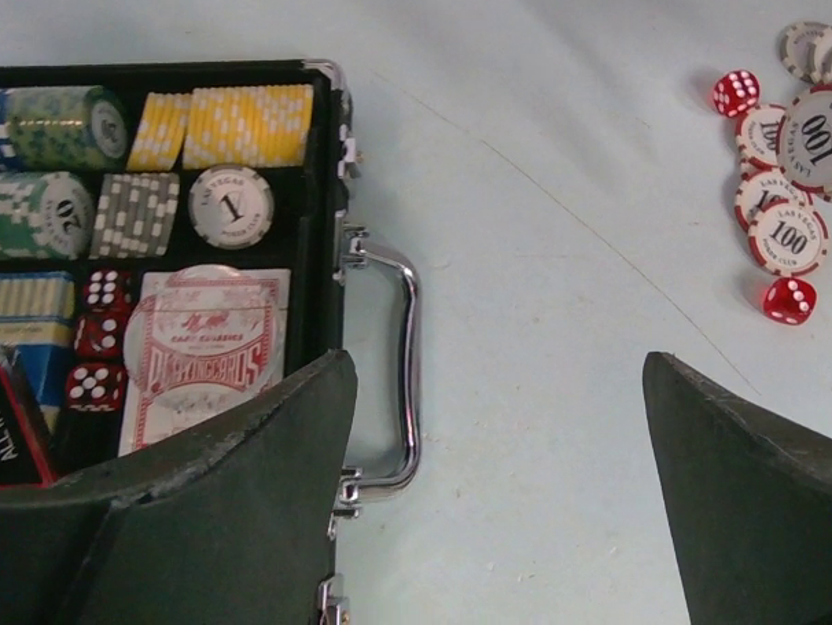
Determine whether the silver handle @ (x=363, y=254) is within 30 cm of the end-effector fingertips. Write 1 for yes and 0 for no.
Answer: 1
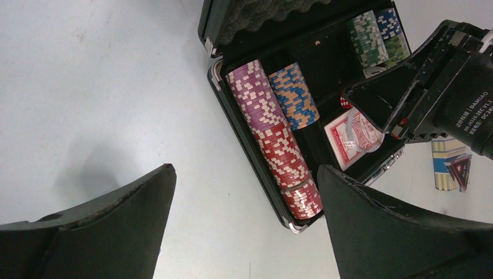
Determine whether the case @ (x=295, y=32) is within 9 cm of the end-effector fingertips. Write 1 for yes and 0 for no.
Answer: 0
